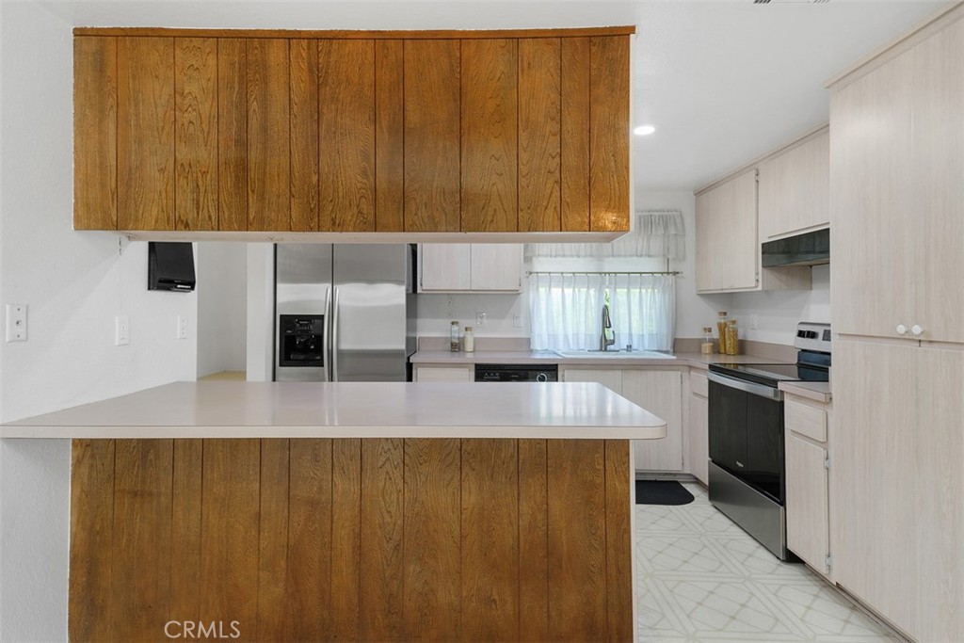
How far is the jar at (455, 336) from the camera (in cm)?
403.1
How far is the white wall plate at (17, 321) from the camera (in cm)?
150.0
